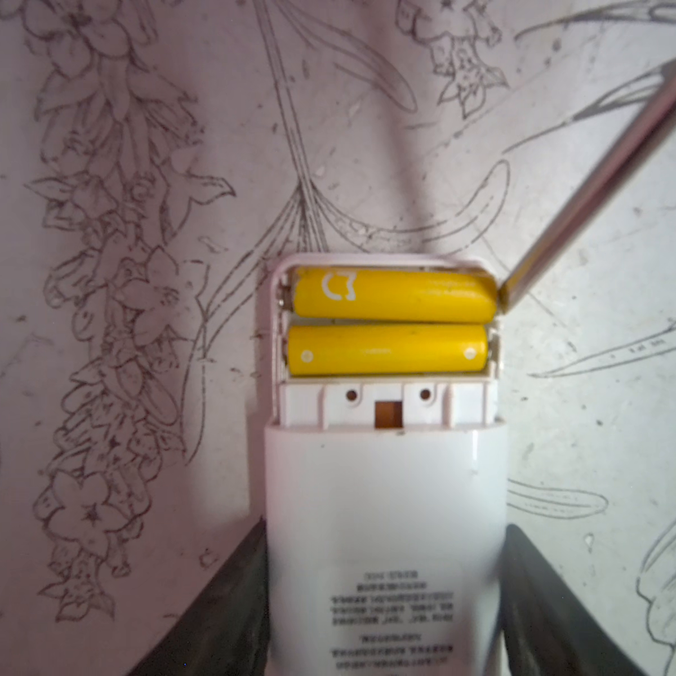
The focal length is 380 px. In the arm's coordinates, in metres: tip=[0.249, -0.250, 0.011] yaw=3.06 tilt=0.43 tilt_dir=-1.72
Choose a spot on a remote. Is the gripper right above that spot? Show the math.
Remote: pixel (386, 502)
Spot straight below the gripper: (383, 550)
Offset right in the image ≈ 0.000 m
Offset up in the image ≈ 0.019 m
Image right, in the arm's axes = (cos(yaw), sin(yaw)) = (cos(3.06), sin(3.06)) = (-0.997, 0.082)
Image up, in the arm's axes = (-sin(yaw), cos(yaw)) = (-0.082, -0.997)
Move = offset right × image right + offset up × image up = 0.000 × (-0.997, 0.082) + 0.019 × (-0.082, -0.997) = (-0.002, -0.019) m
Target = tip + move = (0.249, -0.250) + (-0.002, -0.019) = (0.247, -0.269) m
Length of the move = √((-0.002)² + (-0.019)²) = 0.019 m
Lined up (within 0.02 m)? 0.019 < 0.02, so yes
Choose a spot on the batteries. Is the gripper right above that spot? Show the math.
Batteries: pixel (389, 350)
Spot straight below the gripper: (383, 550)
Offset right in the image ≈ 0.001 m
Offset up in the image ≈ 0.048 m
Image right, in the arm's axes = (cos(yaw), sin(yaw)) = (cos(3.06), sin(3.06)) = (-0.997, 0.082)
Image up, in the arm's axes = (-sin(yaw), cos(yaw)) = (-0.082, -0.997)
Move = offset right × image right + offset up × image up = 0.001 × (-0.997, 0.082) + 0.048 × (-0.082, -0.997) = (-0.005, -0.048) m
Target = tip + move = (0.249, -0.250) + (-0.005, -0.048) = (0.244, -0.298) m
Length of the move = √((-0.005)² + (-0.048)²) = 0.048 m
Lined up (within 0.02 m)? 0.048 ≥ 0.02, so no
